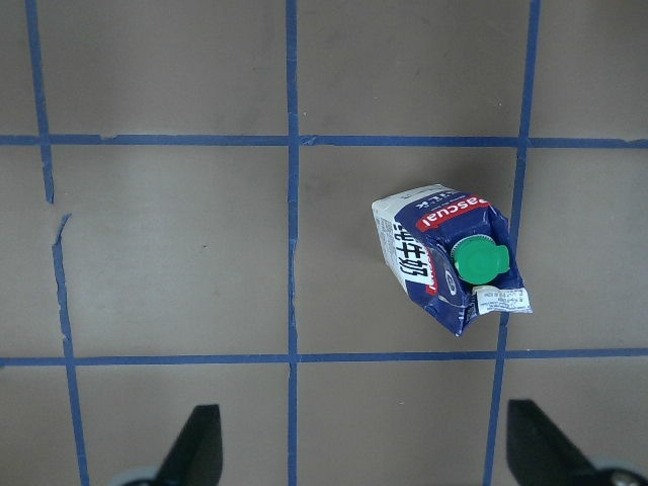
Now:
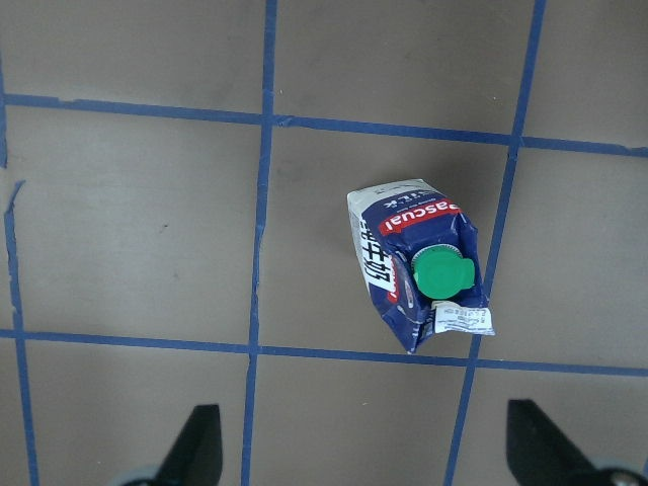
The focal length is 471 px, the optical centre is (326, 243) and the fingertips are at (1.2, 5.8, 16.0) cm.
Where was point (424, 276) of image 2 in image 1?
[465, 264]
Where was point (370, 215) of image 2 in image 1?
[403, 217]
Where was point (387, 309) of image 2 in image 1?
[428, 301]
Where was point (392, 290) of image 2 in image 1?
[430, 283]
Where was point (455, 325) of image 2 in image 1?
[496, 306]
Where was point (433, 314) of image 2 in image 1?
[475, 298]
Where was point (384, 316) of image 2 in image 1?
[426, 307]
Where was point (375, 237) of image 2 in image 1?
[412, 235]
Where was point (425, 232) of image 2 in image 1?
[460, 225]
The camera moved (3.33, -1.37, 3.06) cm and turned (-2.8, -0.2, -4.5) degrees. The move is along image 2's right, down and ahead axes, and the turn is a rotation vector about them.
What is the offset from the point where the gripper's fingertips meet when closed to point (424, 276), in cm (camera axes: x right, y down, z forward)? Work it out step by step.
In image 1: (465, 264)
Lens distortion: small
Without the rotation = (465, 264) rotated by (2.8, 0.2, 4.5) degrees = (465, 252)
Parallax in x = 465 - 424 = 41 px
Pixels from centre = 465 - 326 = 139 px
Depth = (focal length * move right - pixels from centre * move ahead) / parallax = (471 * 3.33 - 139 * 3.06) / 41 = (1568.43 - 425.34) / 41 = 1143.09 / 41 = 27.9 cm
Right of the camera = (x - centre x) * depth / focal length = (424 - 326) * 27.9 / 471 = 5.8 cm
Down from the camera = (y - centre y) * depth / focal length = (276 - 243) * 27.9 / 471 = 2.0 cm
From the fingertips = (right, down, depth) - fingertips = (5.8, 2.0, 27.9) - (1.2, 5.8, 16.0) = (4.6, -3.8, 11.9) cm
Would the fingertips close on that exact spot? no
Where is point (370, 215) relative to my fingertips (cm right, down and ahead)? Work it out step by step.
In image 1: (403, 217)
Lens distortion: small
Without the rotation = (403, 217) rotated by (2.8, 0.2, 4.5) degrees = (408, 200)
Parallax in x = 408 - 370 = 38 px
Pixels from centre = 408 - 326 = 82 px
Depth = (focal length * move right - pixels from centre * move ahead) / parallax = (471 * 3.33 - 82 * 3.06) / 38 = (1568.43 - 250.92) / 38 = 1317.51 / 38 = 34.7 cm
Right of the camera = (x - centre x) * depth / focal length = (370 - 326) * 34.7 / 471 = 3.2 cm
Down from the camera = (y - centre y) * depth / focal length = (215 - 243) * 34.7 / 471 = -2.1 cm
From the fingertips = (right, down, depth) - fingertips = (3.2, -2.1, 34.7) - (1.2, 5.8, 16.0) = (2.0, -7.9, 18.7) cm
Would the fingertips close on that exact spot? no
